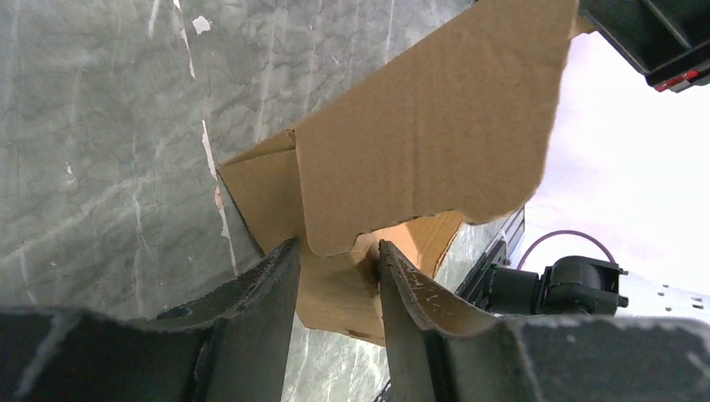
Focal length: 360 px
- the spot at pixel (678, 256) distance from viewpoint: 0.606 m.
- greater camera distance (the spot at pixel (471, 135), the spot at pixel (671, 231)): The spot at pixel (671, 231).
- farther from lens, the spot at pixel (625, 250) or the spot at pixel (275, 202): The spot at pixel (625, 250).
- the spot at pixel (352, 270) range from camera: 0.139 m.
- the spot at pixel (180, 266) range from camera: 0.141 m.
